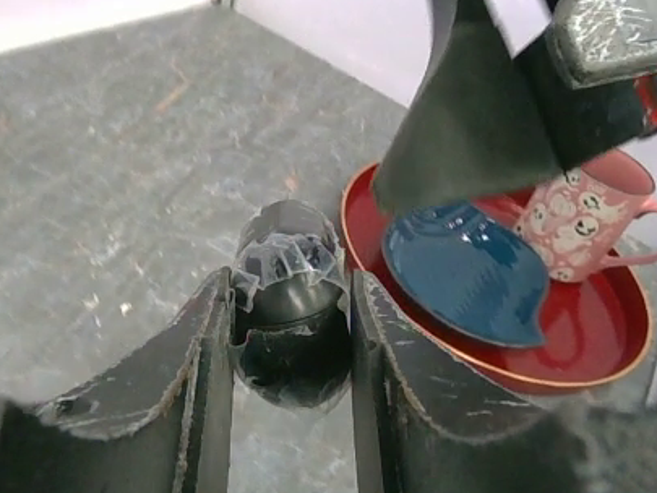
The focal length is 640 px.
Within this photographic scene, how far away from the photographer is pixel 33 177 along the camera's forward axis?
531 millimetres

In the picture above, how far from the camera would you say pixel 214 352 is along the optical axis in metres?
0.10

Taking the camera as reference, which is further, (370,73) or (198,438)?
(370,73)

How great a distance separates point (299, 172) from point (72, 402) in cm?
58.0

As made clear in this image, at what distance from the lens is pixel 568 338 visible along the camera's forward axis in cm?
57.3

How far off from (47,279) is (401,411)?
1.427ft

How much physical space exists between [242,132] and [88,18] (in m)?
0.28

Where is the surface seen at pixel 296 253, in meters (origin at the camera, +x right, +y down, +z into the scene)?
(-0.007, 0.001, 0.133)

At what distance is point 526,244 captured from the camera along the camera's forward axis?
60.1cm

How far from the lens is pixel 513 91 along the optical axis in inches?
9.15

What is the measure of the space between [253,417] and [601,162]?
38.7 centimetres

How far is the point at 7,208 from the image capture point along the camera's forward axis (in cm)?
49.7

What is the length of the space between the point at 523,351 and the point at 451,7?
1.200 feet

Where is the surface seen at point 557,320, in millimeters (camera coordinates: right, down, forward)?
(206, 66, 585)

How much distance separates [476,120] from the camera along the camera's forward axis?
0.22 m

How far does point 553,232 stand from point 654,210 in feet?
0.28

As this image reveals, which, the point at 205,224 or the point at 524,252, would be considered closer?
the point at 205,224

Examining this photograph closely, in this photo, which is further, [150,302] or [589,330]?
[589,330]

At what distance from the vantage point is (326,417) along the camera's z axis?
444mm

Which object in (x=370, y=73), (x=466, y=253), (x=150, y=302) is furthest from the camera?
(x=370, y=73)

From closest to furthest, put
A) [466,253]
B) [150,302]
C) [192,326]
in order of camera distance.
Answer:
[192,326]
[150,302]
[466,253]

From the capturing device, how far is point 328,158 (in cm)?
68.7

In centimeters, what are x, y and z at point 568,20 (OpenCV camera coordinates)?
(4.6, -4.4, 12.1)
